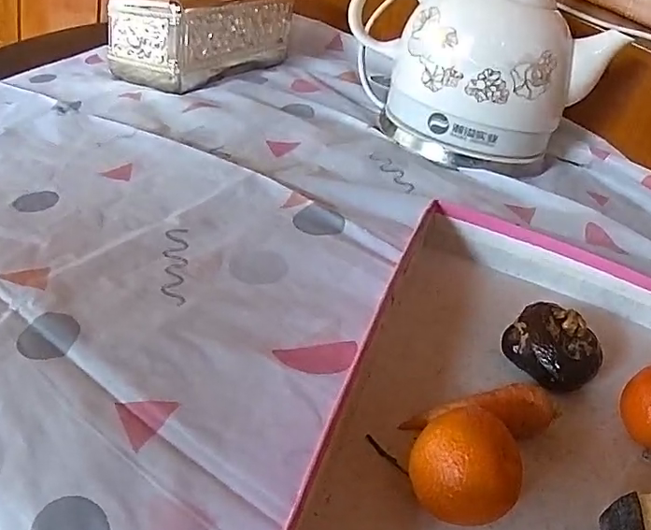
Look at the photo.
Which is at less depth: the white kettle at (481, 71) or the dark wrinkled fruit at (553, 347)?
The dark wrinkled fruit
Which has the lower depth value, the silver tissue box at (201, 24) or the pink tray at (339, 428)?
The pink tray
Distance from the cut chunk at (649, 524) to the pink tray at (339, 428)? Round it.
0.12 m
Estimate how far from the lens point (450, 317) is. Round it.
0.28 m
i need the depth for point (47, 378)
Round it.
0.22 m
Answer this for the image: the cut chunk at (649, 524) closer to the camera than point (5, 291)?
Yes
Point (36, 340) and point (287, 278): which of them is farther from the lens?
Point (287, 278)
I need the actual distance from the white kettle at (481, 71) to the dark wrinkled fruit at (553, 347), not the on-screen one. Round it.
0.26 m
